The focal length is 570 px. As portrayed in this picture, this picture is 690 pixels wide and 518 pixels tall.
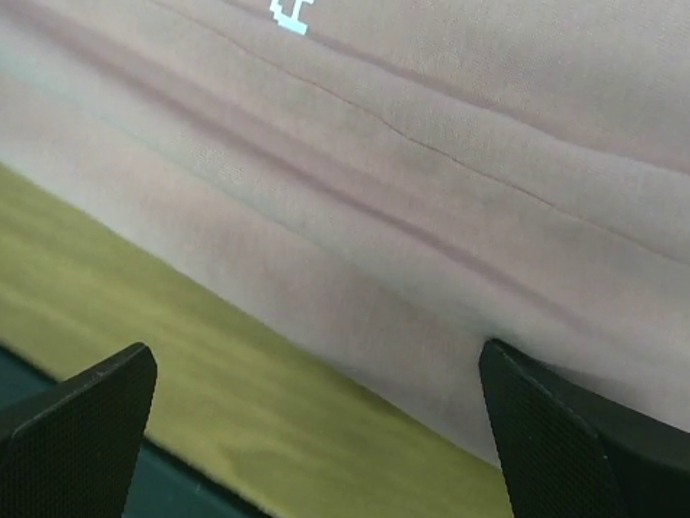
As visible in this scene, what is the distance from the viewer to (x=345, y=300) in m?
0.16

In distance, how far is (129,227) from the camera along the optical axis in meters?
0.20

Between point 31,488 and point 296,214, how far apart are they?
9.6 centimetres

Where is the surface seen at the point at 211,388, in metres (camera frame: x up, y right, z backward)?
(-0.047, -0.048, -0.200)

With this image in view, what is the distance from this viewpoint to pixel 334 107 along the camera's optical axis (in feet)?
0.49

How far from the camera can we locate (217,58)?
163mm

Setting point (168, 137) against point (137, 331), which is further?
point (137, 331)

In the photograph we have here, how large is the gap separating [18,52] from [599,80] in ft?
0.61

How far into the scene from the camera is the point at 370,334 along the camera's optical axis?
16.2 centimetres

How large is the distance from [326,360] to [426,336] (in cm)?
3.5

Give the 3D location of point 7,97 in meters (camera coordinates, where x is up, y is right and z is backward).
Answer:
(0.059, -0.124, -0.207)

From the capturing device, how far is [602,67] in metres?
0.12

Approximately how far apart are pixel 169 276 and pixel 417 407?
0.10m

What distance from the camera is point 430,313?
0.498ft

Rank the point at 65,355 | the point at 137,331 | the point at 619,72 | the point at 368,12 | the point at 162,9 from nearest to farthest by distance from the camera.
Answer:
the point at 619,72 < the point at 368,12 < the point at 162,9 < the point at 137,331 < the point at 65,355

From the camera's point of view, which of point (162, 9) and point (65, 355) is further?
point (65, 355)

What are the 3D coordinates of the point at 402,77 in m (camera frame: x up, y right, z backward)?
(0.044, 0.014, -0.141)

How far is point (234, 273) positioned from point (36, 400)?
83 millimetres

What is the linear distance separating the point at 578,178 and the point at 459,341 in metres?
0.05

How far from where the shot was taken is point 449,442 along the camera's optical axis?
0.16 meters

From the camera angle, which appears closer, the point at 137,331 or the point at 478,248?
the point at 478,248

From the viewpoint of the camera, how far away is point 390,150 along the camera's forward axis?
147 millimetres

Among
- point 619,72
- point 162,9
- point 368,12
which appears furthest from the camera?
point 162,9
